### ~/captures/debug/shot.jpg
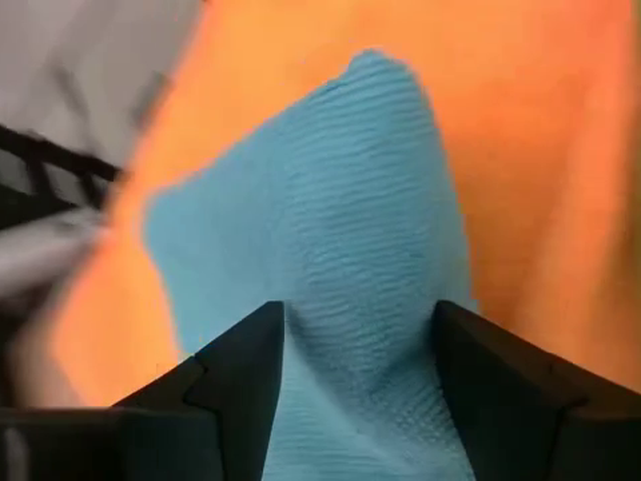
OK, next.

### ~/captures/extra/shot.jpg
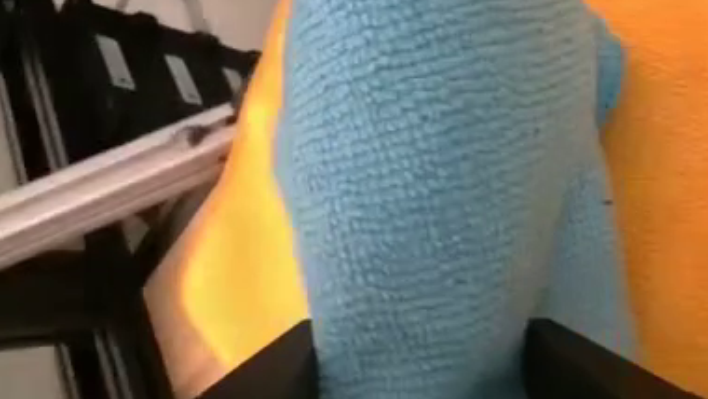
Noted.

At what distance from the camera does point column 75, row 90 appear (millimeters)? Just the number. 359
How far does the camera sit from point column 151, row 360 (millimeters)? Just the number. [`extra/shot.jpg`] 279
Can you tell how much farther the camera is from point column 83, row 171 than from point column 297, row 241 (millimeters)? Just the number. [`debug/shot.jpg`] 306
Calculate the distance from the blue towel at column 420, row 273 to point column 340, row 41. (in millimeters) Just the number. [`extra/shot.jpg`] 36
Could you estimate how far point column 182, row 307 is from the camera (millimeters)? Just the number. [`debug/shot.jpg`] 148
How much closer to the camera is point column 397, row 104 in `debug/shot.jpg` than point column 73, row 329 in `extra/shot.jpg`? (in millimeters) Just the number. 178
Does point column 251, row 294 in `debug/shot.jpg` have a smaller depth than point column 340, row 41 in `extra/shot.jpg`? no
